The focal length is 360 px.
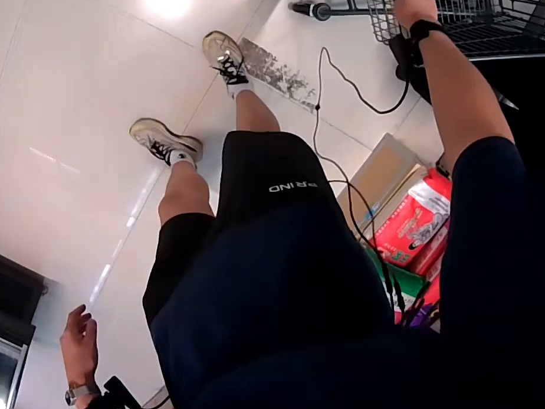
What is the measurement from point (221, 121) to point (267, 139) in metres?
0.67

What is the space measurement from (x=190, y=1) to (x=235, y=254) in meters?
0.98

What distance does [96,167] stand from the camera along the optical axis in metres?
1.38

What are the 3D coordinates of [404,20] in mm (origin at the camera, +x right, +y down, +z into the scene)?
(218, -286, 498)

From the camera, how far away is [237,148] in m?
0.69

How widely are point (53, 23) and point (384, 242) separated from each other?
1.48m

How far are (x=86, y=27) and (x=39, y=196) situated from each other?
2.638ft

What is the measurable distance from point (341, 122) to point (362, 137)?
11.5 centimetres

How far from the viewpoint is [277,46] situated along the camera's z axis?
120.1 cm

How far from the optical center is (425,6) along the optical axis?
48.3 centimetres

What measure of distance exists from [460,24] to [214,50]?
2.559 feet

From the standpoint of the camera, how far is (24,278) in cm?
152.1

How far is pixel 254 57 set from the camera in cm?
120.5

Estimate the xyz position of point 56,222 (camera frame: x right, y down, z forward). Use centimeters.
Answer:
(-101.0, 10.9, 149.6)

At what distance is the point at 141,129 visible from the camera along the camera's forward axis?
48.99 inches

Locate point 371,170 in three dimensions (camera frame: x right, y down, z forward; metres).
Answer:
(0.437, -0.143, 1.548)

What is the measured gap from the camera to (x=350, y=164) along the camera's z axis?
1.55 metres

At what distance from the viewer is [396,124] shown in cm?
142.6
